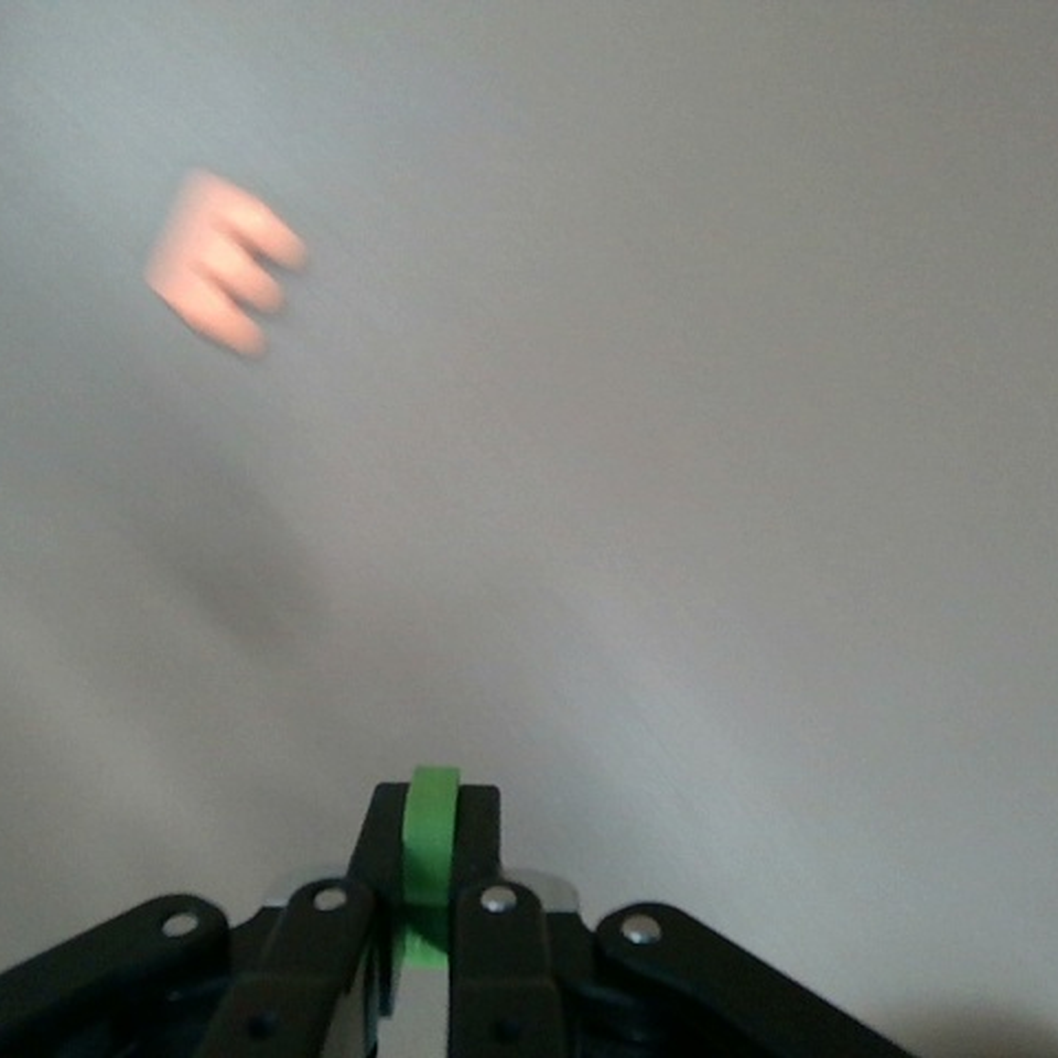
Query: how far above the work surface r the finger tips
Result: I'd estimate 7.2 cm.
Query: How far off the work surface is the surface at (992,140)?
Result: It's 0.0 cm up.
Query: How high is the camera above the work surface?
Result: It's 22.5 cm up.
